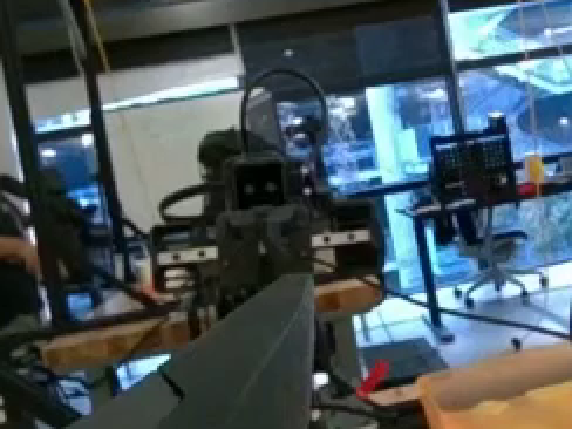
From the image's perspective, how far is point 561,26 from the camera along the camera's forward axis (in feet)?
15.17

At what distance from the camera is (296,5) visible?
15.340ft

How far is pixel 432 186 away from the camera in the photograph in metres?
4.45

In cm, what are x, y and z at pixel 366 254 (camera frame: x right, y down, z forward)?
(6.8, 3.2, 62.6)

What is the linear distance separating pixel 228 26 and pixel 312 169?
4206 millimetres

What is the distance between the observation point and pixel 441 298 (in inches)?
186.08

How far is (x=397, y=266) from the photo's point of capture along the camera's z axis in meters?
4.71

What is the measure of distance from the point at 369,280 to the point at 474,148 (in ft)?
13.01

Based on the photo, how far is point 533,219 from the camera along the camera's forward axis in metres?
4.70

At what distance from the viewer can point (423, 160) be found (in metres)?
4.68

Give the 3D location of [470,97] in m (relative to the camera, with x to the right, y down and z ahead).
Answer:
(1.157, -0.734, 4.660)

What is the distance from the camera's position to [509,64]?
15.251ft

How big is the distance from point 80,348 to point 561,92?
3739mm

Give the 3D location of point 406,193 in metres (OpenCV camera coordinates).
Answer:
(0.756, -0.132, 4.676)

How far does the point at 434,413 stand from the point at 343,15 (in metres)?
4.26

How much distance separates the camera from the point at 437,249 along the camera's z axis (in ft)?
15.51
